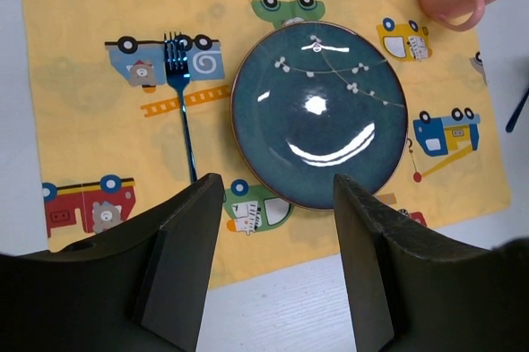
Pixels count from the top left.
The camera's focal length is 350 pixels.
Distance from the fingertips to the plate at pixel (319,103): 27.2 centimetres.
The fork lies roughly 26.1 centimetres from the fingertips.
Counting only the direction the gripper points, the cloth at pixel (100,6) is ahead of the jaw tips by 25.0 centimetres.
The arm's lateral step to align the jaws with the cloth is 18.6 centimetres to the left.
